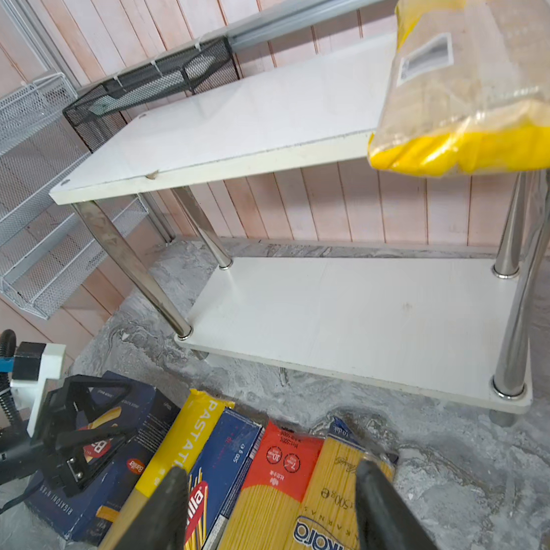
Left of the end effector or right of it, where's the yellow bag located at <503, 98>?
right
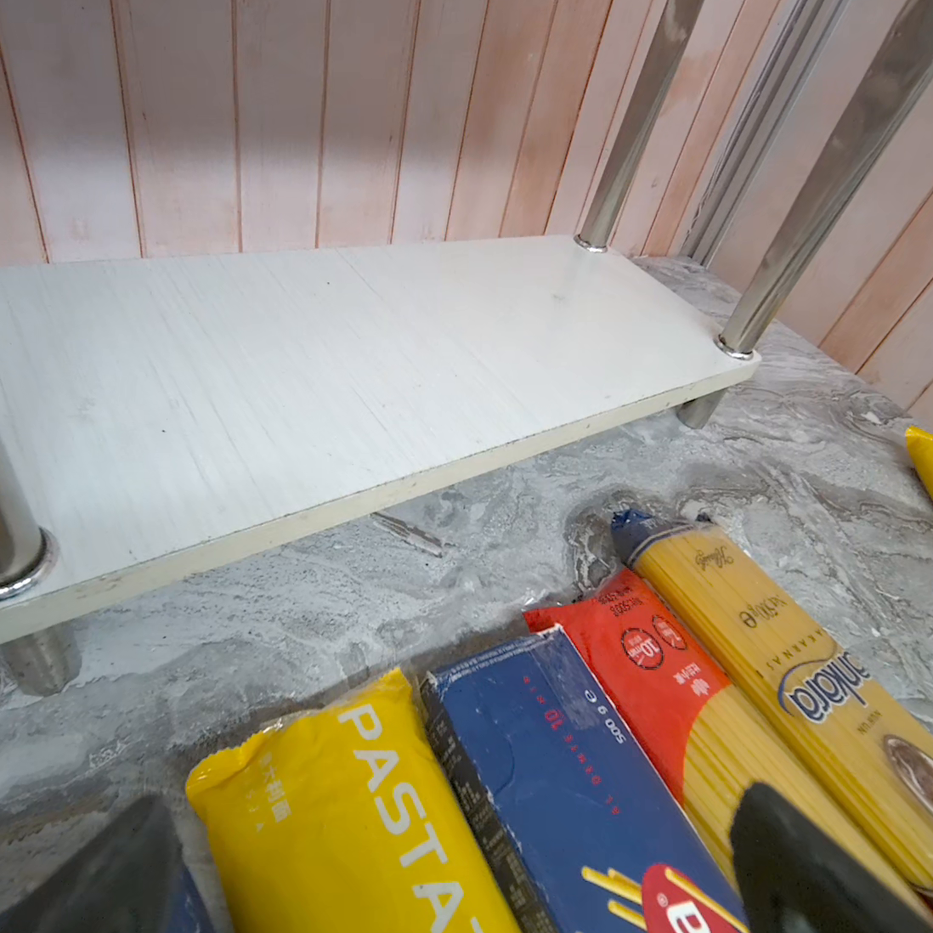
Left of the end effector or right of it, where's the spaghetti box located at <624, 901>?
right
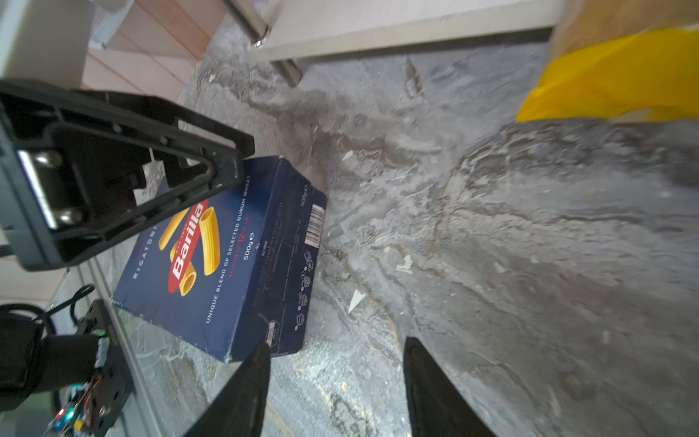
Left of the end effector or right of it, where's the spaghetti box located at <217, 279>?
left
